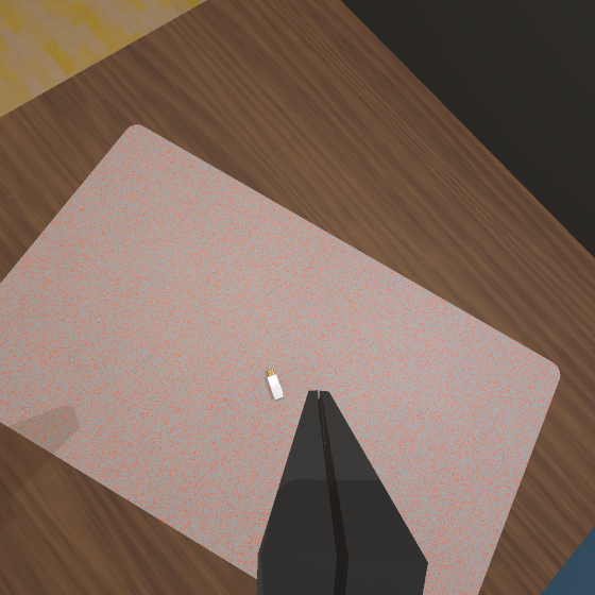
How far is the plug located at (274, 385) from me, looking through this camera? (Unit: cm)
That's 44 cm.
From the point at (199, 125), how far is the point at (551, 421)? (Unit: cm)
I get 60 cm.
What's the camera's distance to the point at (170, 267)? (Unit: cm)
I'd say 46 cm.
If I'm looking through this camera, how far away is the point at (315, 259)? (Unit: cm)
The camera is 48 cm from the point at (315, 259).
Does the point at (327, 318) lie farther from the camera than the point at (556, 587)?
No.
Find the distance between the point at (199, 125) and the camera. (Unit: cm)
It's roughly 51 cm from the lens.
